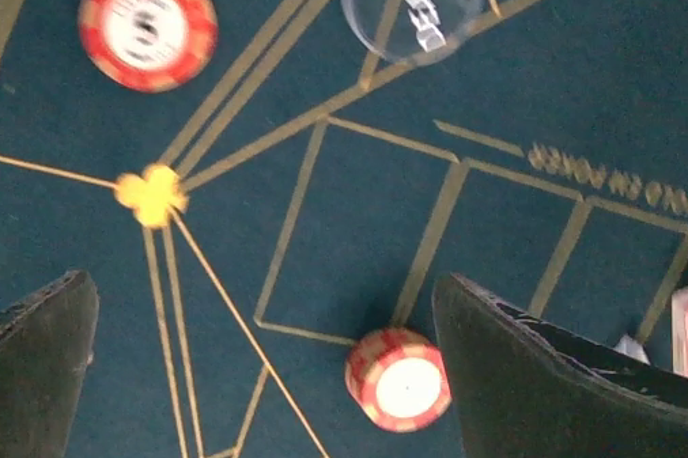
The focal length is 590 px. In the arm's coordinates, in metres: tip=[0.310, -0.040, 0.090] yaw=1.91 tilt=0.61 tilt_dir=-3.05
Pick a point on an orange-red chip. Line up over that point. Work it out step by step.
Orange-red chip: at (147, 16)
Spot straight below the gripper: (227, 201)
Gap right in the picture ≈ -0.025 m
Gap up in the picture ≈ 0.067 m
Picture right, in the arm's axes = (cos(yaw), sin(yaw)) = (cos(1.91), sin(1.91)) = (-0.333, 0.943)
Picture up, in the arm's axes = (-sin(yaw), cos(yaw)) = (-0.943, -0.333)
Move = gap right × picture right + gap up × picture up = -0.025 × (-0.333, 0.943) + 0.067 × (-0.943, -0.333) = (-0.055, -0.046) m
New position = tip + move = (0.310, -0.040) + (-0.055, -0.046) = (0.255, -0.086) m
Length of the move = √((-0.055)² + (-0.046)²) = 0.072 m
Already lined up (within 0.02 m)? 0.072 ≥ 0.02, so no
